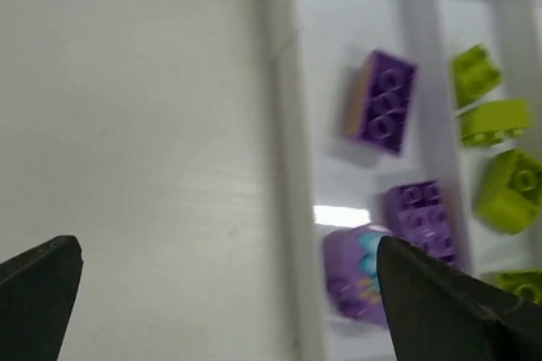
If paper is unrolled rightward across the image from beyond both, which of the purple brick located at (x=377, y=123) or the lime green brick located at (x=512, y=197) vanishes under it first?
[A] the purple brick [B] the lime green brick
[A] the purple brick
Which border of the image, right or left, is farther from the lime green brick located at (x=512, y=197)?
[A] right [B] left
[B] left
